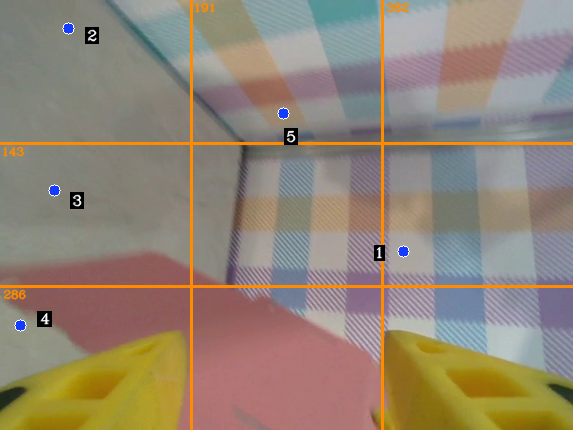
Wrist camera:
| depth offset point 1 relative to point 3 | 35 cm |
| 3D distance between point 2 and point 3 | 20 cm |
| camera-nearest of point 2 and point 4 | Point 4 |
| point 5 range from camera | 75 cm |
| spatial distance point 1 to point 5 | 39 cm |
